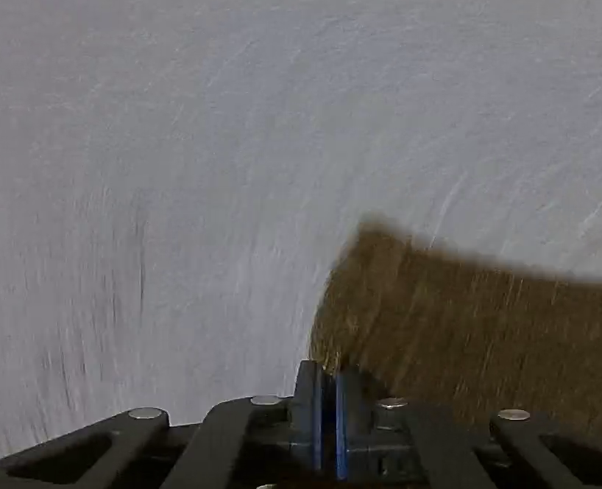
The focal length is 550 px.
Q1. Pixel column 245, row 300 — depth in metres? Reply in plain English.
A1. Somewhere near 0.209 m.

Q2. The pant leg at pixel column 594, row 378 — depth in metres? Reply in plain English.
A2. Somewhere near 0.133 m.

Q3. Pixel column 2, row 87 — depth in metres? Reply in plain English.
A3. Somewhere near 0.440 m.

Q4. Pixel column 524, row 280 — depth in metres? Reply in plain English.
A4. Somewhere near 0.163 m.

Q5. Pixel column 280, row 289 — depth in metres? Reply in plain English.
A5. Somewhere near 0.207 m.

